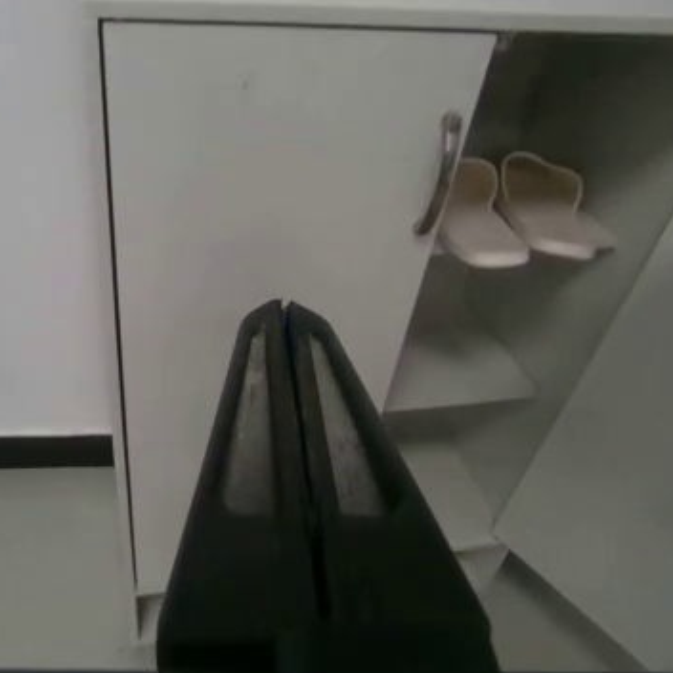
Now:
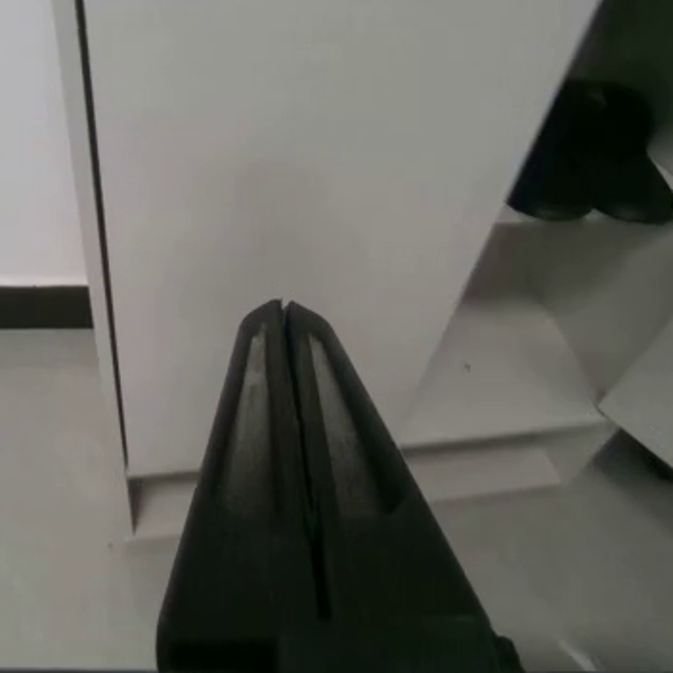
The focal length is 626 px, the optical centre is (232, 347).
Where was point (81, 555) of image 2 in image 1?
[101, 655]
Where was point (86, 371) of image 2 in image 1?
[102, 501]
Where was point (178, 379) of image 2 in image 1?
[178, 534]
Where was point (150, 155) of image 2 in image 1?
[162, 420]
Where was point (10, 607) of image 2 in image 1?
out of view
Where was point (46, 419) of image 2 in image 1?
[71, 543]
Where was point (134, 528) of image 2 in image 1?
[140, 635]
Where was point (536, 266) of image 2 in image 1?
[449, 413]
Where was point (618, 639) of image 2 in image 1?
out of view
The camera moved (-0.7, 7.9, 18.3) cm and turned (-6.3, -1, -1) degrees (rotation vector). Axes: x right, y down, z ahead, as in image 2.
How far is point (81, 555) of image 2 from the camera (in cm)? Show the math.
In image 1: (101, 655)
Lens distortion: small
Corrected for the turn = (101, 655) rotated by (6.3, 1, 1) degrees = (114, 571)
Disparity in x = 114 - 81 = 33 px
Pixels from centre = 114 - 232 = -118 px
Depth = (focal length * move right - pixels from centre * move ahead) / disparity = (626 * (-0.7) - (-118) * 18.3) / 33 = (-438.2 - (-2159.4)) / 33 = 1721.2 / 33 = 52.2 cm
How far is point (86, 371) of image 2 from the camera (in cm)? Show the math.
In image 1: (102, 501)
Lens distortion: small
Corrected for the turn = (102, 501) rotated by (6.3, 1, 1) degrees = (114, 427)
Disparity in y = 427 - 371 = 56 px
Pixels from centre = 427 - 347 = 80 px
Depth = (focal length * move down - pixels from centre * move ahead) / disparity = (626 * 7.9 - 80 * 18.3) / 56 = (4945.4 - 1464) / 56 = 3481.4 / 56 = 62.2 cm
